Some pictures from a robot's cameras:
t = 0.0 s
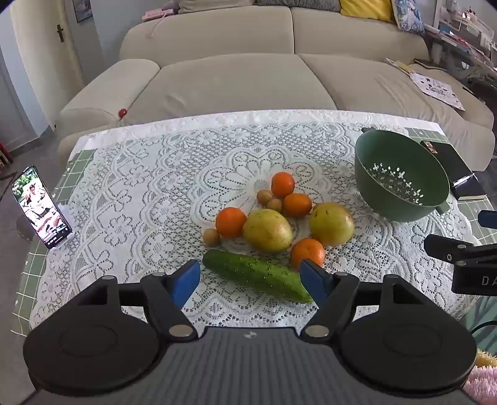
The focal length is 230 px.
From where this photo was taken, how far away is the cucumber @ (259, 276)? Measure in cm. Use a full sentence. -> The distance between the lens and the cucumber @ (259, 276) is 27.8 cm.
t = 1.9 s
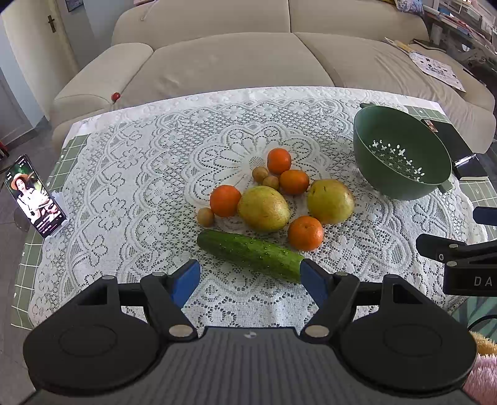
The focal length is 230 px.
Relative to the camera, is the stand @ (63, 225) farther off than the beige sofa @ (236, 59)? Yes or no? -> no
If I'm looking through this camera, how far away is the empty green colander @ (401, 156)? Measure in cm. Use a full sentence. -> The empty green colander @ (401, 156) is at a depth of 39.7 cm.
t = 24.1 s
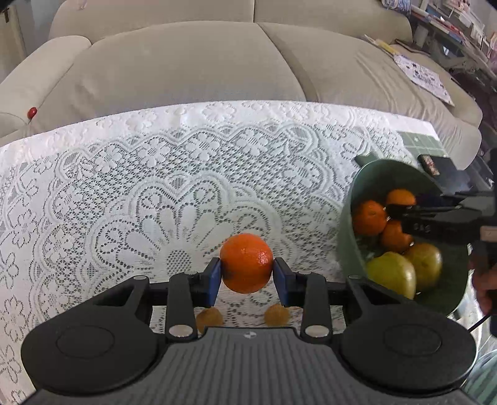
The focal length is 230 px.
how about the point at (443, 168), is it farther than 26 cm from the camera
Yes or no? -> yes
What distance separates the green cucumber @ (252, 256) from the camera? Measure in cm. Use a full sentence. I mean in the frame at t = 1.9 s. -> Seen from the camera, the green cucumber @ (252, 256) lies at a depth of 27.3 cm.
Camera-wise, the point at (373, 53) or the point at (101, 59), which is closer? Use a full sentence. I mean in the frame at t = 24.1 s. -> From the camera's viewpoint, the closer of the point at (373, 53) and the point at (101, 59) is the point at (101, 59).
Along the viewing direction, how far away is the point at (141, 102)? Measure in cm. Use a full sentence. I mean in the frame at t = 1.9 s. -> The point at (141, 102) appears at a camera distance of 59.5 cm.
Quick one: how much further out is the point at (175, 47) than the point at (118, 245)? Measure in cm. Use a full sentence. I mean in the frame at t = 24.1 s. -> The point at (175, 47) is more remote from the camera than the point at (118, 245) by 27.5 cm.
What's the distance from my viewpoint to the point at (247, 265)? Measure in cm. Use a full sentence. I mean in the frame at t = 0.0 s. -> The photo places the point at (247, 265) at a depth of 28.6 cm.
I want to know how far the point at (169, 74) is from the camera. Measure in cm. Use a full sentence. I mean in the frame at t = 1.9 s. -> The distance from the camera to the point at (169, 74) is 65.0 cm.
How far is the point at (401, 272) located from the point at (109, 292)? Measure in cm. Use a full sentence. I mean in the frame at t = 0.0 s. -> The real-world distance between the point at (401, 272) and the point at (109, 292) is approximately 37.4 cm.
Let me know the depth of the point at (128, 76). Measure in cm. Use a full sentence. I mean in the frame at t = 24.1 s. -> The point at (128, 76) appears at a camera distance of 42.4 cm.
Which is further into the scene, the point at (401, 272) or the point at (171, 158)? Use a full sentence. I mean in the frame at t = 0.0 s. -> Seen from the camera, of the point at (401, 272) and the point at (171, 158) the further one is the point at (171, 158).
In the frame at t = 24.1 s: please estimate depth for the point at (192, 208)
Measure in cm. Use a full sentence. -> From where the picture was taken, the point at (192, 208) is about 27.6 cm away.
